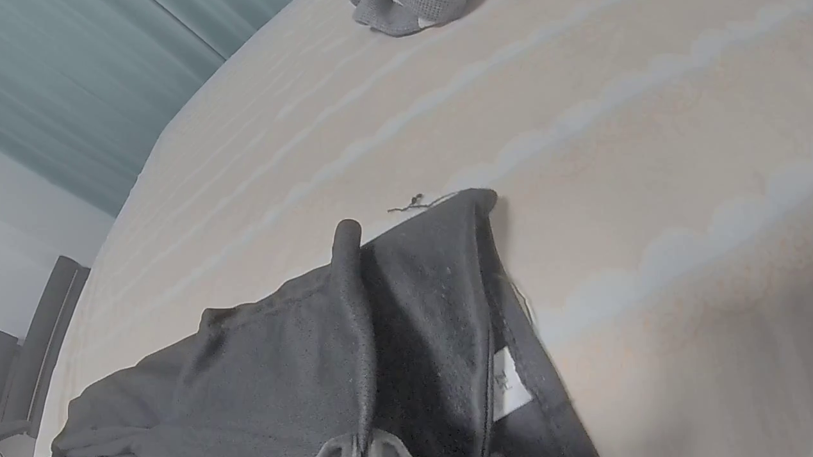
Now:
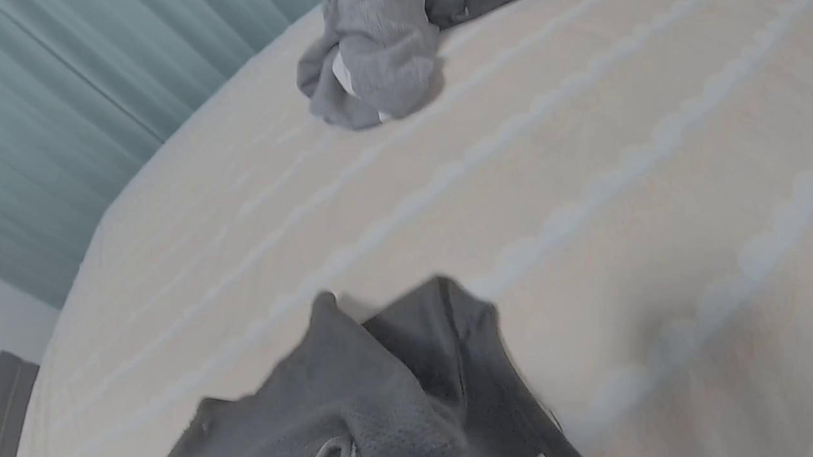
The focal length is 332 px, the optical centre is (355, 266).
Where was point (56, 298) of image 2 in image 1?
[114, 207]
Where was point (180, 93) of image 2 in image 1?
[244, 12]
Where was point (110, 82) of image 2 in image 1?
[174, 1]
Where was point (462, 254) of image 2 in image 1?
[468, 145]
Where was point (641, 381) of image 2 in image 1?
[630, 288]
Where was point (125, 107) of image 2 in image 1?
[188, 25]
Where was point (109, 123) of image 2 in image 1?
[173, 41]
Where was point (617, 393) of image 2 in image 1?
[599, 296]
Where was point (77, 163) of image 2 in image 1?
[140, 79]
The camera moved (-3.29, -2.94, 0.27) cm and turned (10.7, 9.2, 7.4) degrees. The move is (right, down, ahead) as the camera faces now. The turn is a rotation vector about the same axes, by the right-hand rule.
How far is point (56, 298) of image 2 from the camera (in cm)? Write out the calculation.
Same point in image 1: (114, 207)
Lens distortion: too large to triangulate
Depth ≈ 192.3 cm
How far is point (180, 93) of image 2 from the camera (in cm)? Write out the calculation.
Same point in image 1: (244, 12)
Lens distortion: too large to triangulate
Depth ≈ 124.4 cm
